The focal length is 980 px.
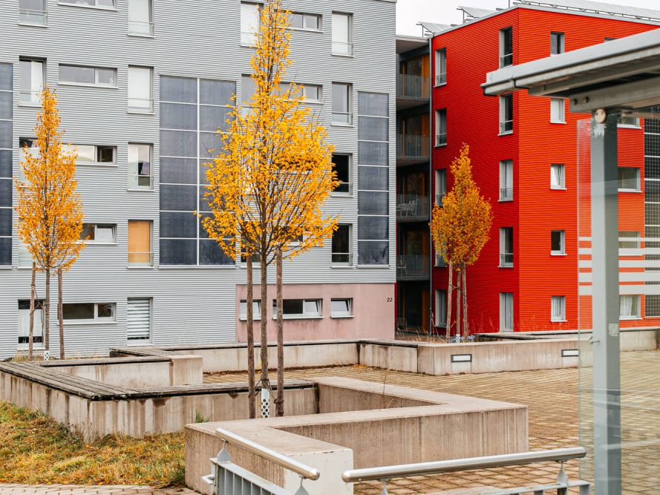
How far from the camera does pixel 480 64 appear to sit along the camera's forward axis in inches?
1735

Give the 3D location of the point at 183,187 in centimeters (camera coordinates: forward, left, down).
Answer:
(3731, 560, -229)

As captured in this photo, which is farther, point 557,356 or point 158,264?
point 158,264

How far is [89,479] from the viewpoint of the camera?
34.2 feet

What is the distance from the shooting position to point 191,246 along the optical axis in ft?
122

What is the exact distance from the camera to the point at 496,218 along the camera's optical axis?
4303cm

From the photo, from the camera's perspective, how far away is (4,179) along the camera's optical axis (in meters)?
34.5

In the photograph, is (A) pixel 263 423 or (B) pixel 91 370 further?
(B) pixel 91 370

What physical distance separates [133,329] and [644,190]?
106ft

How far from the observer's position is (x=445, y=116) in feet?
154

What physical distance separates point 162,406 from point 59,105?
24.6 m

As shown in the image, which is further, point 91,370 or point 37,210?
point 37,210

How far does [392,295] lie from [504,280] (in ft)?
16.6

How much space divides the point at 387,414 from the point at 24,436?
17.6 feet

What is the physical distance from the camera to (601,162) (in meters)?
5.57

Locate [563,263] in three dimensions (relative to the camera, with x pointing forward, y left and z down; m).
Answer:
(42.48, -10.13, 0.68)

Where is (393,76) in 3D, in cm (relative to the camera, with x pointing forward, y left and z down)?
(4214, -275, -736)

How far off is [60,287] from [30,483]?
1681 cm

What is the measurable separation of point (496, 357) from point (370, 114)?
2109 centimetres

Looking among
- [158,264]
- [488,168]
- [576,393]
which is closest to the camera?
[576,393]

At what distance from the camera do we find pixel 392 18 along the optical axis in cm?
4233

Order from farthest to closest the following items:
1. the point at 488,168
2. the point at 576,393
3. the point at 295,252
the point at 488,168, the point at 576,393, the point at 295,252

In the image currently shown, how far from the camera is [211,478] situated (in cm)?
672
